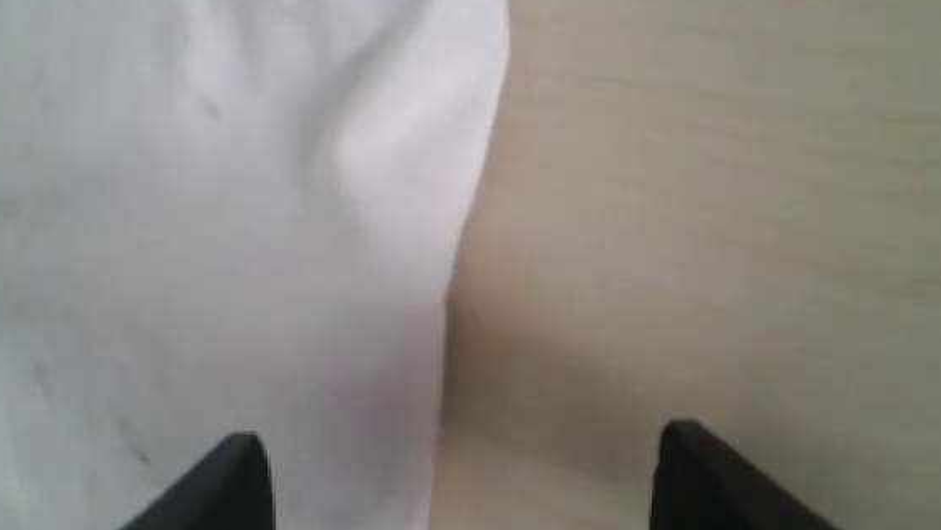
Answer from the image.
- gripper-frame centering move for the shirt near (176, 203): 6.5 centimeters left, 2.1 centimeters up
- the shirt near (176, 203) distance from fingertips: 10.7 centimeters
